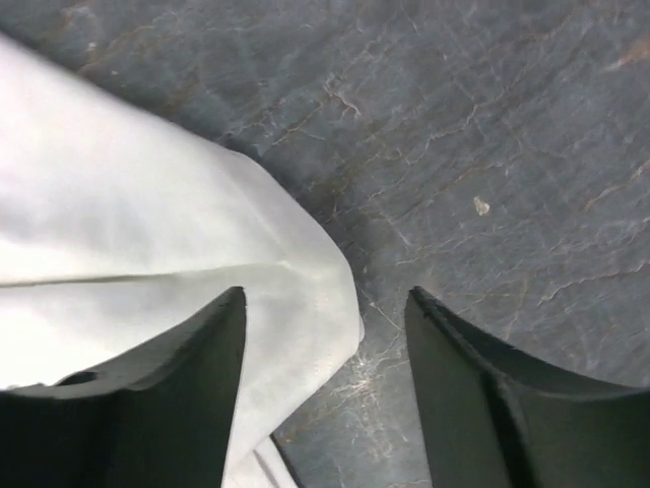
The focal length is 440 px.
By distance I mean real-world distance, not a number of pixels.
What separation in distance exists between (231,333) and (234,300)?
0.035ft

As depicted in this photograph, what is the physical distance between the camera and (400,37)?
0.205 meters

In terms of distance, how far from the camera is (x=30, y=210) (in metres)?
0.192

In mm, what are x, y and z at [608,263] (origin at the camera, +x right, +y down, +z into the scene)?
(145, 10, 221)

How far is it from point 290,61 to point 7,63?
0.390 ft

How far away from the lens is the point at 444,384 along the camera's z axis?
0.098 metres

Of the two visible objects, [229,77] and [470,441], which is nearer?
[470,441]

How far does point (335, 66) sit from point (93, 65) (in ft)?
0.352

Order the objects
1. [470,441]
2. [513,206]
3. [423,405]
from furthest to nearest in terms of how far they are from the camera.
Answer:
[513,206], [423,405], [470,441]

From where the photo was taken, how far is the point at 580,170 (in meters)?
0.216

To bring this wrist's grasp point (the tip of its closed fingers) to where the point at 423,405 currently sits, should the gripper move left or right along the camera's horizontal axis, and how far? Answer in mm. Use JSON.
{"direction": "right", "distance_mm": 27}

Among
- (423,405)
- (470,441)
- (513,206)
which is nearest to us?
(470,441)

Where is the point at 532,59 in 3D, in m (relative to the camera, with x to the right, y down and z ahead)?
(0.101, -0.090, 0.211)

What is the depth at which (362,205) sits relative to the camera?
0.681 feet

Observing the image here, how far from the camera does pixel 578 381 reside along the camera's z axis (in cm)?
7.1

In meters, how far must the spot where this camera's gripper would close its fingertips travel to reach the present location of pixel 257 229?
0.057

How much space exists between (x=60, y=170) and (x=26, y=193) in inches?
0.84

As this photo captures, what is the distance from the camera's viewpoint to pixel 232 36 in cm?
19.8

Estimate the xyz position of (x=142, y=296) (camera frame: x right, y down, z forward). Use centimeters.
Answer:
(-7.8, 2.3, 18.9)

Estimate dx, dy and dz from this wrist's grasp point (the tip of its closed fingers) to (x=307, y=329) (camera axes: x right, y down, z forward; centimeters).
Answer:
(-0.8, 2.2, 5.3)

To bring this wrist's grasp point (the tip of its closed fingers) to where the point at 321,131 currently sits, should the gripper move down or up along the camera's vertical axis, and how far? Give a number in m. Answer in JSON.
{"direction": "up", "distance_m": 0.069}

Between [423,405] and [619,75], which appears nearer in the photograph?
[423,405]

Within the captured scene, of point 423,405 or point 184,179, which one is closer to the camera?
point 423,405

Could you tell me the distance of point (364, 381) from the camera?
8.37 inches

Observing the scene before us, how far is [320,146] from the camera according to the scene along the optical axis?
0.204 m

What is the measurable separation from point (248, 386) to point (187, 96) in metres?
0.134

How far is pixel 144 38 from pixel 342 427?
7.96 inches
